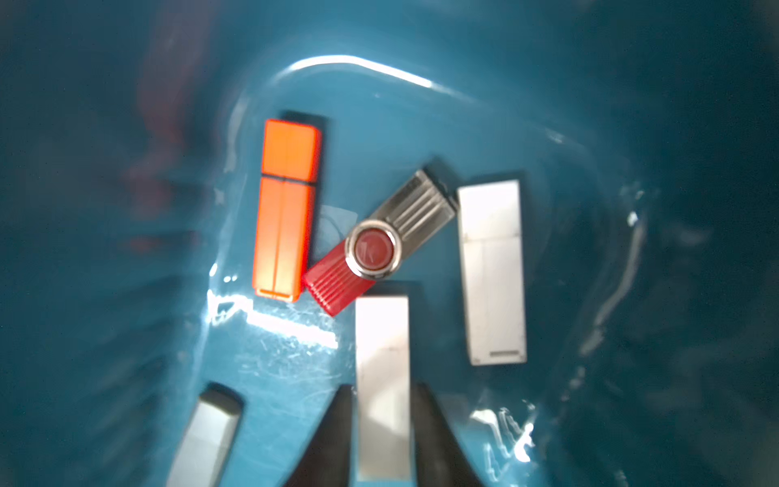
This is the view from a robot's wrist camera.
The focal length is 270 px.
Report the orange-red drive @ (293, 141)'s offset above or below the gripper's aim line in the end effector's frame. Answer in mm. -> up 76 mm
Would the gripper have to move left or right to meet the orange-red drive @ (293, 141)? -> left
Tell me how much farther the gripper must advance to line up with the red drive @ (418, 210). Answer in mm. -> approximately 17 mm
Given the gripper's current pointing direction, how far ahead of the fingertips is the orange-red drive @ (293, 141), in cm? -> approximately 3 cm
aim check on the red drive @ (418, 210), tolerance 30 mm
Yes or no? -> no
